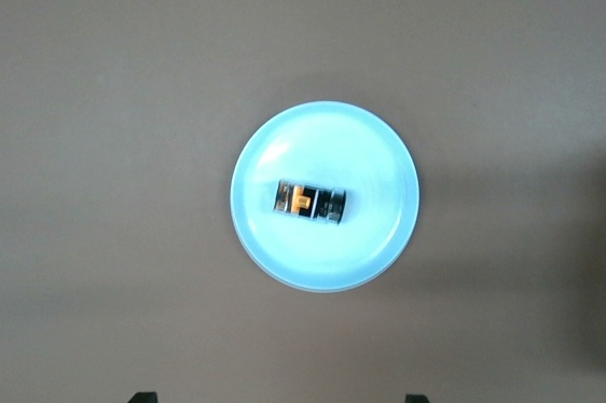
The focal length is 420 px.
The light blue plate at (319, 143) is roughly 18.5 cm across.
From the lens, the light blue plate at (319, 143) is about 41.0 cm away.
